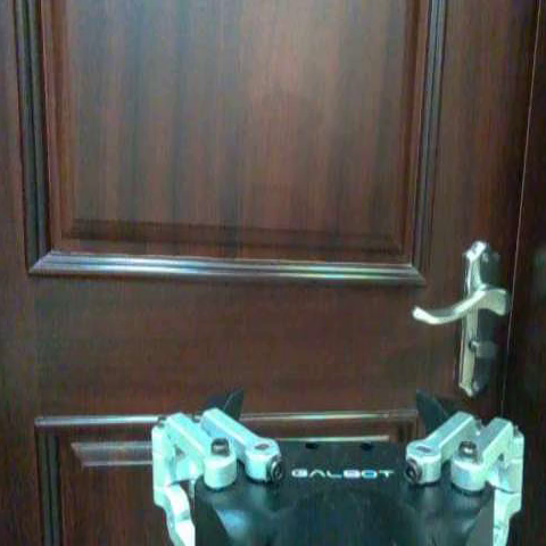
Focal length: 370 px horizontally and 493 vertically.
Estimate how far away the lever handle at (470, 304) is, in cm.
42.0
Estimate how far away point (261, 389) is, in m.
0.435
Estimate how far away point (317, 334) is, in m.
0.436
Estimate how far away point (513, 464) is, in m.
0.140
